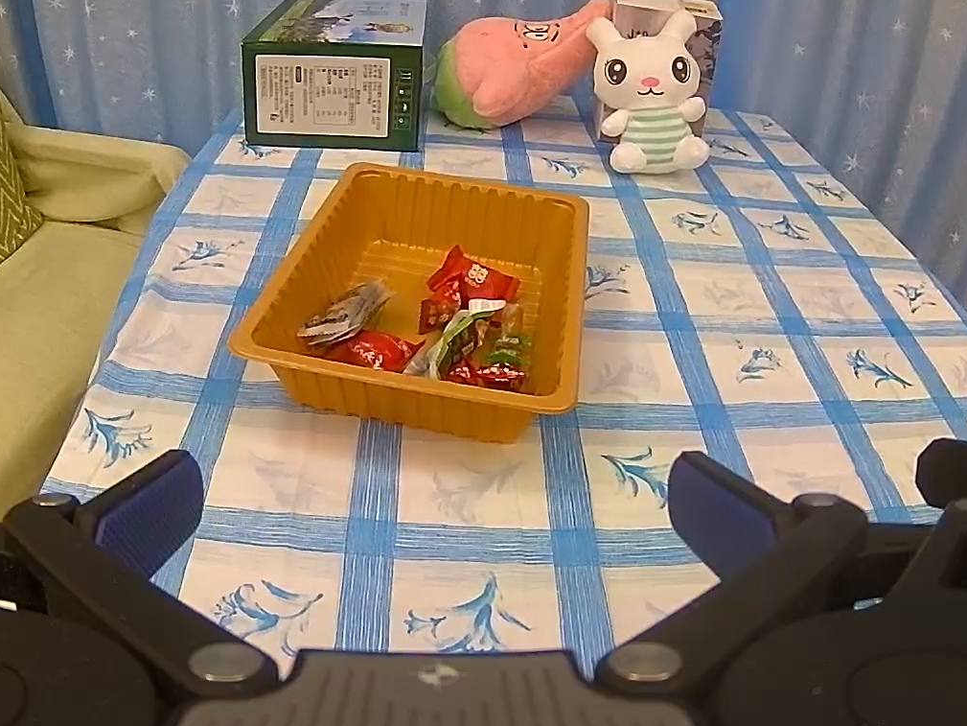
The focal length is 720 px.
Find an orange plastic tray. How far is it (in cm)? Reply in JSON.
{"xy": [418, 196], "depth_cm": 63.3}
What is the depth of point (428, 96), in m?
0.918
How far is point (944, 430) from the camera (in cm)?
47.1
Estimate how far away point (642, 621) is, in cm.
35.4
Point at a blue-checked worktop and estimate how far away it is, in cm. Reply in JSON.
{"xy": [744, 292], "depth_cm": 62.3}
